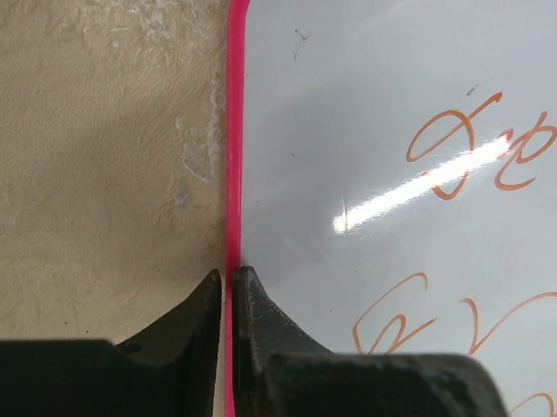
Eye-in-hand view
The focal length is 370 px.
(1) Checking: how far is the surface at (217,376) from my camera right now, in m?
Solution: Roughly 0.168 metres from the viewpoint.
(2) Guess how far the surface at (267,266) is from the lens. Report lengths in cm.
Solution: About 15.2 centimetres from the camera.
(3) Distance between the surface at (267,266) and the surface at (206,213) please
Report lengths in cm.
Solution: It's about 3.3 centimetres.
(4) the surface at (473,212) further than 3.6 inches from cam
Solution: Yes
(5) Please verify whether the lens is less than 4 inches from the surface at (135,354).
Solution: Yes
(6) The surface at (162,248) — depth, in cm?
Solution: Depth: 14.6 centimetres.
